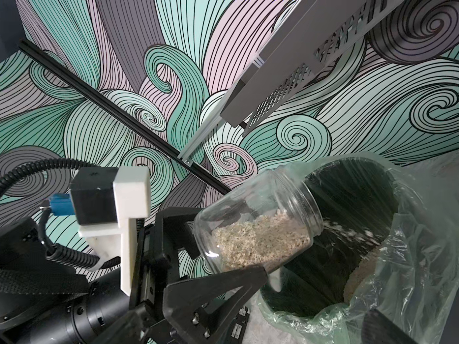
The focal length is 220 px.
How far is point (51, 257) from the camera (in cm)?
17.6
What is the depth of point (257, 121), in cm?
41.5
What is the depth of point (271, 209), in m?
0.20
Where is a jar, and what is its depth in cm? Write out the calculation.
Pixel: (261, 224)
Endpoints: (206, 261), (310, 192)
Apparent size = √((310 − 206)² + (261 − 192)²) = 125 px
Real size ≈ 10.9 cm
Depth = focal length × real size / apparent size = 220 × 10.9 / 125 = 19.2 cm
